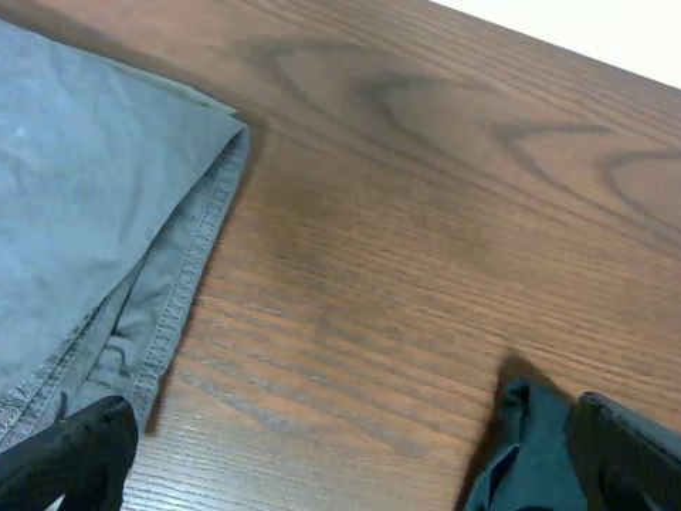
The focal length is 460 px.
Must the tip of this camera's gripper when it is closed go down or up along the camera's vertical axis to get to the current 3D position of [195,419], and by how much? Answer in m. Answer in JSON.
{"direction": "down", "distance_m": 0.066}

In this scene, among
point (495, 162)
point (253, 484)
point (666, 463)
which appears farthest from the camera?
point (495, 162)

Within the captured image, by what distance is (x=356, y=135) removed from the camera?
1.119 ft

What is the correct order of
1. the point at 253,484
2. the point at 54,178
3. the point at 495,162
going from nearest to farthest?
1. the point at 54,178
2. the point at 253,484
3. the point at 495,162

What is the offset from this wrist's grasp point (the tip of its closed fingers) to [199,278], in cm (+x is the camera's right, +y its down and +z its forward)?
(-8.5, -2.0, 18.0)

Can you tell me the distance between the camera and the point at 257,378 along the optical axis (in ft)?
0.963

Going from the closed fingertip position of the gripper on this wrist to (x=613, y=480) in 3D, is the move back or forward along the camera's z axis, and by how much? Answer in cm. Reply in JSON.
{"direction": "back", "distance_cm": 1.7}

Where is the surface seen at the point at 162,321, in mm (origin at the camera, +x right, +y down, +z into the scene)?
(-101, 38, 264)

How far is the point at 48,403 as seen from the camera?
0.233 m

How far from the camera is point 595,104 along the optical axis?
384 mm

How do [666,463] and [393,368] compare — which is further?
[393,368]

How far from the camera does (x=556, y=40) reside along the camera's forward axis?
15.26 inches

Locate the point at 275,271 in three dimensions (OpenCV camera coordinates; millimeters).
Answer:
(-43, 11, 310)

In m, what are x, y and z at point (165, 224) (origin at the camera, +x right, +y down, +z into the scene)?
(-0.102, -0.018, 0.272)

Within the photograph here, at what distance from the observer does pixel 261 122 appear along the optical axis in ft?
1.085

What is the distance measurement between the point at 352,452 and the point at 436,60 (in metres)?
0.299

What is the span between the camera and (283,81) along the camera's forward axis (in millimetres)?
341

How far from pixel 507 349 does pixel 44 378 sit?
0.282m

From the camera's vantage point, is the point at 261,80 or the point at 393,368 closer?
the point at 393,368

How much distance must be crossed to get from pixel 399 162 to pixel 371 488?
0.225m

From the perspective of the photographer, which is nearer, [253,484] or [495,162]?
[253,484]

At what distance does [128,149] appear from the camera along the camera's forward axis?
0.253m

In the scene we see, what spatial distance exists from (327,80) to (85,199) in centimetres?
19.0

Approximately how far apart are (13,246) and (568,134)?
0.392m

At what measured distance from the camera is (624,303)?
13.73 inches

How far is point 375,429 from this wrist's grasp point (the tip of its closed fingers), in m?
0.219

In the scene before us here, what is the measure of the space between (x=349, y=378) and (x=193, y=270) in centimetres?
12.1
